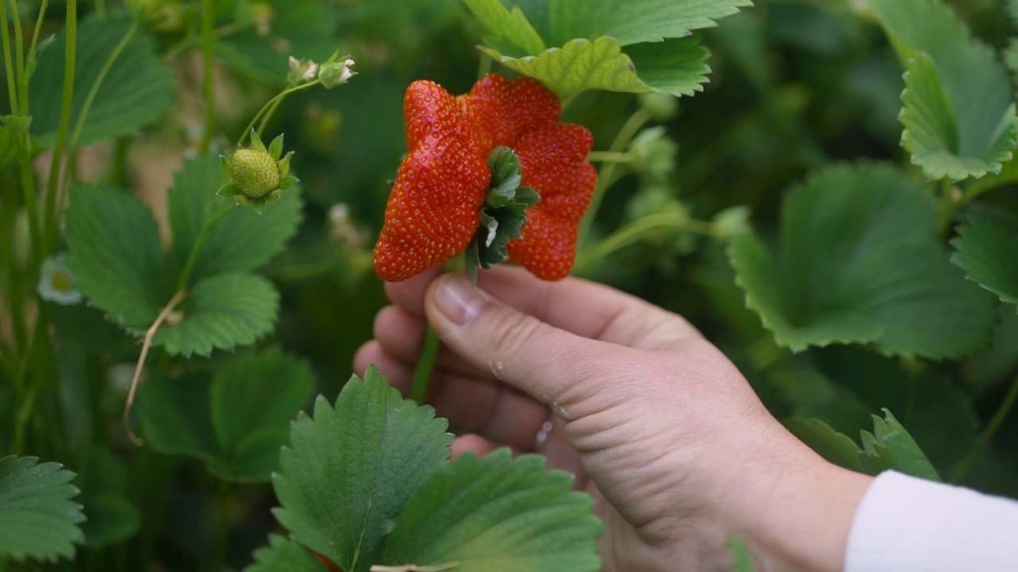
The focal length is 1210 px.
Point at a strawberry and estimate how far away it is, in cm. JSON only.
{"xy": [466, 178], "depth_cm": 37.0}
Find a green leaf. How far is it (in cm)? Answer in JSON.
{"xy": [861, 271], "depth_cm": 46.9}
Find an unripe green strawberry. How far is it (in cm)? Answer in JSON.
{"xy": [258, 173], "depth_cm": 35.5}
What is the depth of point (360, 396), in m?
0.365
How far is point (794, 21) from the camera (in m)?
0.629
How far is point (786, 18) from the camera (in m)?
0.630
